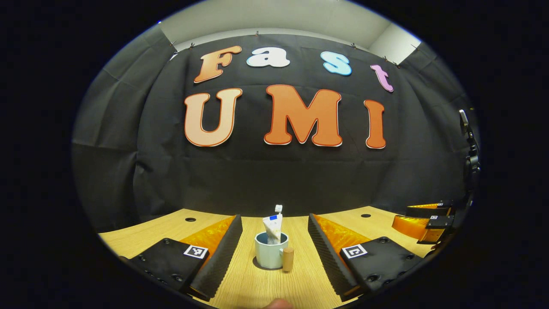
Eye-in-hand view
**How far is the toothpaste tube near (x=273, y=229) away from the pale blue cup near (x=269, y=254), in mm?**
75 millimeters

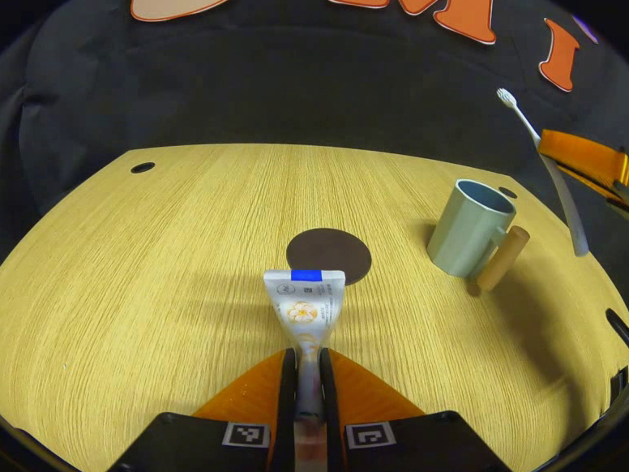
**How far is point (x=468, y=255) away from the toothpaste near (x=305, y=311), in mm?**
208 millimeters

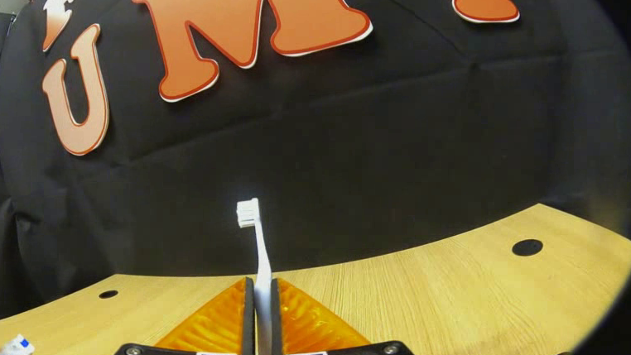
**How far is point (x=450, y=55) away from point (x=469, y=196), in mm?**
256 millimeters

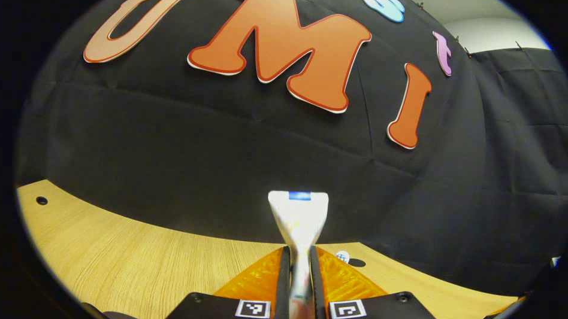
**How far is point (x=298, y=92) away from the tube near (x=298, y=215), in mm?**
342 millimeters

